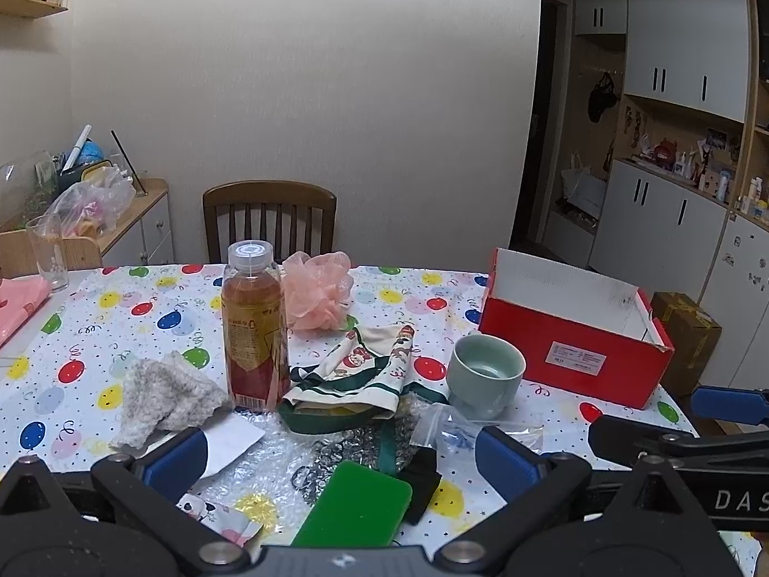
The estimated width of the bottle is 6 centimeters.
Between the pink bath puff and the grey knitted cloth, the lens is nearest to the grey knitted cloth.
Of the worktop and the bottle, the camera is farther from the worktop.
